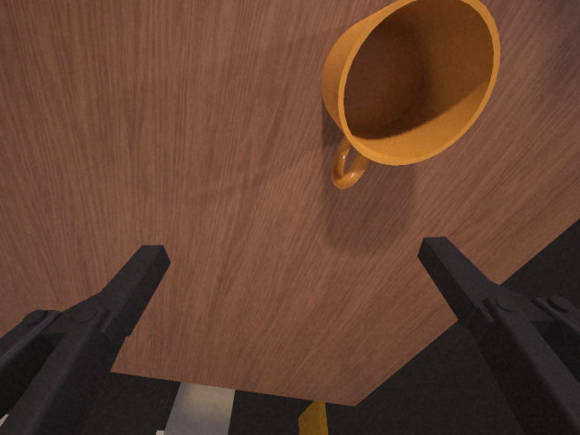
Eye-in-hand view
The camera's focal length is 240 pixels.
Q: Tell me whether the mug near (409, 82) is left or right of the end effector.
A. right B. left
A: A. right
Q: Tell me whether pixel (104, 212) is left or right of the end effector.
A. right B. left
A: B. left
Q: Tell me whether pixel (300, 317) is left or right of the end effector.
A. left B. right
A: B. right
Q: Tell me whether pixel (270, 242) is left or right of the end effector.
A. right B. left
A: B. left
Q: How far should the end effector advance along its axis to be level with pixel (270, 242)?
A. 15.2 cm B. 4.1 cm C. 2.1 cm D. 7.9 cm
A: A. 15.2 cm
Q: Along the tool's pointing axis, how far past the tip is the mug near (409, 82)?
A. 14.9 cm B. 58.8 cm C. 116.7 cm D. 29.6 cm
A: A. 14.9 cm
